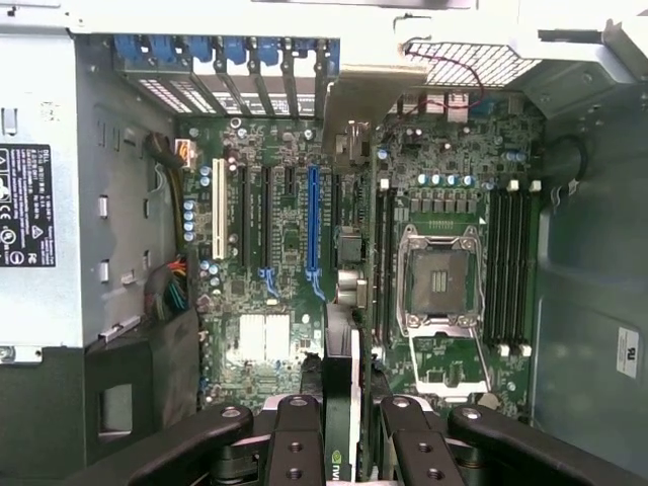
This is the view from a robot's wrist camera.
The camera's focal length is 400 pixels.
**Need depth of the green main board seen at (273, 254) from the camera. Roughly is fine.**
Around 14 inches.

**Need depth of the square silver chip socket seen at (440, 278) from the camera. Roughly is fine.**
Around 14 inches.

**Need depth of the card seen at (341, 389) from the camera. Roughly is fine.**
Around 5 inches.

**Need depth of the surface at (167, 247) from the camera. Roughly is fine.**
Around 13 inches.

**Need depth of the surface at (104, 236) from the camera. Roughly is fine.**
Around 9 inches.

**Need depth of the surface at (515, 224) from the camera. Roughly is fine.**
Around 14 inches.

